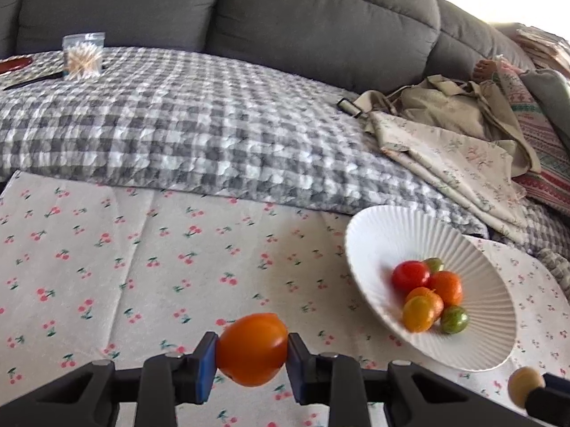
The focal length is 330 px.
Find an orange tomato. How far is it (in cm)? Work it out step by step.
Location: (253, 348)
Edge pixels: (252, 314), (252, 387)
Apparent span = 387 - 314 = 73 px
Actual span ≈ 3.2 cm
Depth = focal length * actual span / apparent span = 330 * 3.2 / 73 = 14.5 cm
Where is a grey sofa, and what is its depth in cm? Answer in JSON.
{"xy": [212, 6], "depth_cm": 67.2}
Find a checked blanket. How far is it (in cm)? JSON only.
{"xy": [176, 118], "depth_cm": 36.6}
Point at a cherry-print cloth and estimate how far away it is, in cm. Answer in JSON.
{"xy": [100, 274], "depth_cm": 26.5}
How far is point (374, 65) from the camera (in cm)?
69.6
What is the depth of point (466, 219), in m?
0.41
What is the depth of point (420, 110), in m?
0.60
